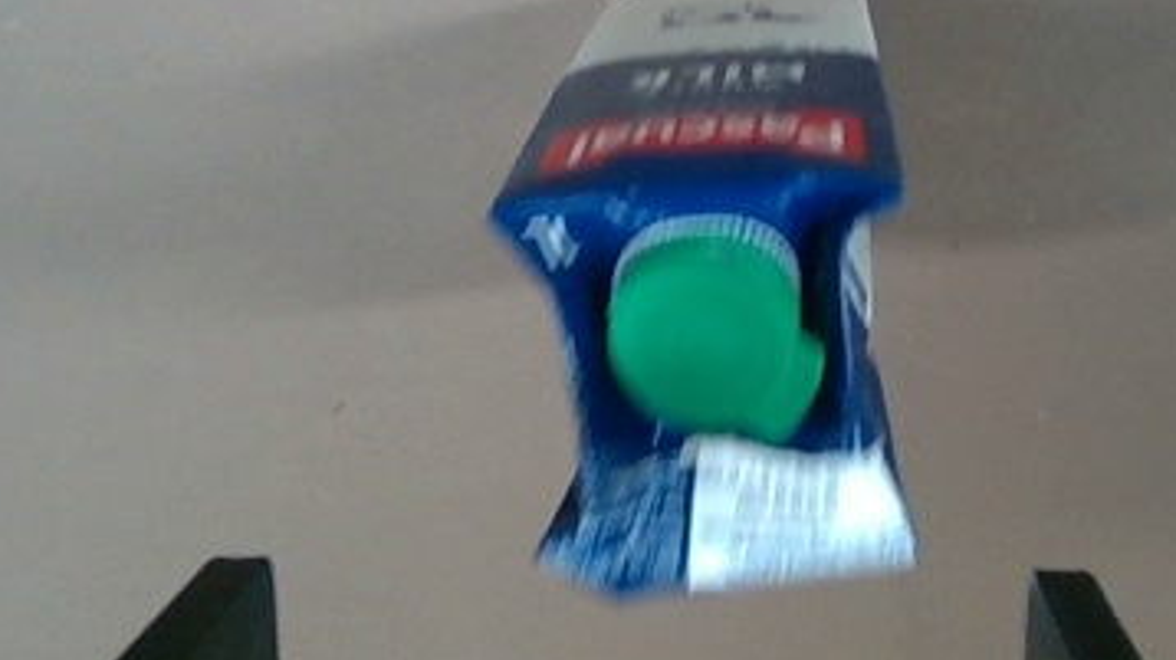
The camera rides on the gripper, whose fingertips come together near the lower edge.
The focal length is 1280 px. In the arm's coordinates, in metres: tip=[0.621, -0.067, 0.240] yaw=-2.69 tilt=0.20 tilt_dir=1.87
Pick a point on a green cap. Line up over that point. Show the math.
Green cap: at (711, 356)
Where the gripper would land: (679, 453)
Gap right in the picture ≈ 0.006 m
Gap up in the picture ≈ 0.021 m
Picture right, in the arm's axes = (cos(yaw), sin(yaw)) = (cos(-2.69), sin(-2.69)) = (-0.900, -0.436)
Picture up, in the arm's axes = (-sin(yaw), cos(yaw)) = (0.436, -0.900)
Move = gap right × picture right + gap up × picture up = 0.006 × (-0.900, -0.436) + 0.021 × (0.436, -0.900) = (0.004, -0.022) m
Target = tip + move = (0.621, -0.067) + (0.004, -0.022) = (0.625, -0.089) m
Distance to move = √(0.004² + (-0.022)²) = 0.022 m
Lined up to begin with (within 0.02 m)? 0.022 ≥ 0.02, so no
